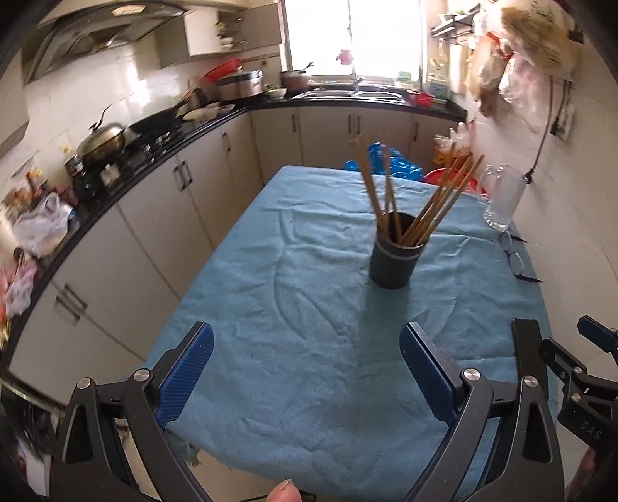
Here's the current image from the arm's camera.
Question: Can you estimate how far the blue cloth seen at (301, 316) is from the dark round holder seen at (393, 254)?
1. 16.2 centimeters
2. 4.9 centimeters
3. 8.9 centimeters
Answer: 1

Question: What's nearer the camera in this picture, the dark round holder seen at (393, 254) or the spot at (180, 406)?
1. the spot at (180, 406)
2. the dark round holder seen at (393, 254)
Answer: 1

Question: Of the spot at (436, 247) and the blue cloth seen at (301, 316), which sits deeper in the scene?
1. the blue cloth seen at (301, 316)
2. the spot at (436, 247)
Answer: 2

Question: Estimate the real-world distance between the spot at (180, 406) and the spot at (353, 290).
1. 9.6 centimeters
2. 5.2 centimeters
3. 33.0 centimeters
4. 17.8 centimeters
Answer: 3

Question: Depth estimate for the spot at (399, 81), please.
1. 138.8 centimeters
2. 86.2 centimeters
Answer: 1

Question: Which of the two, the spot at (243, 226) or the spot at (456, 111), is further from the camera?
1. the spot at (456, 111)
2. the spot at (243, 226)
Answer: 1

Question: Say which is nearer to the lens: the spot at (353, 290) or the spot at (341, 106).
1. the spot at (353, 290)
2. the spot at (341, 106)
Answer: 1

